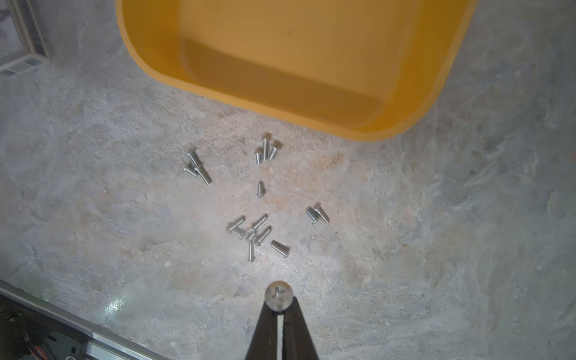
**Question:** Give the depth of pixel 100,287 relative to the camera. Use centimeters.
**Answer:** ~27.8 centimetres

**Question:** Which is the far one, pixel 126,115 or the single screw at 278,299?
**Answer:** Pixel 126,115

**Question:** distance camera pixel 282,133
Use centimeters.
**Answer:** ~21.9 centimetres

**Question:** How far does the camera sit from pixel 223,113 (centimeters)?
**Answer:** ~22.3 centimetres

